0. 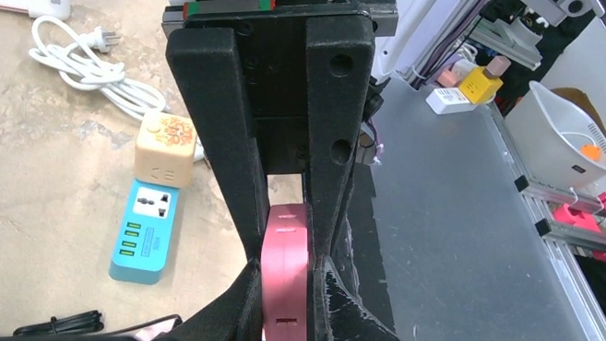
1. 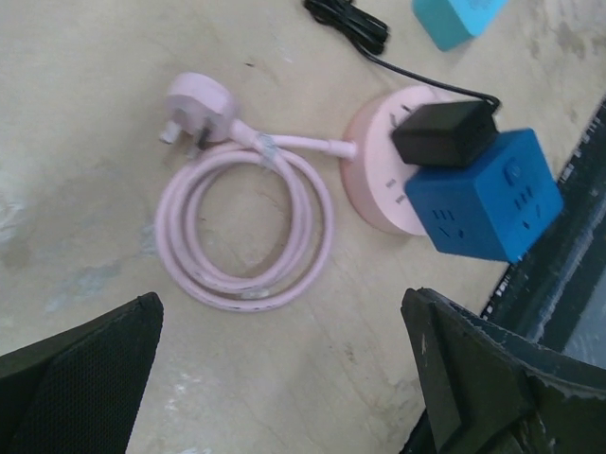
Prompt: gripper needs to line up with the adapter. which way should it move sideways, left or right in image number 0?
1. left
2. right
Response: 1.

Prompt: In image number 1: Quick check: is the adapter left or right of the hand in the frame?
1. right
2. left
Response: 1.

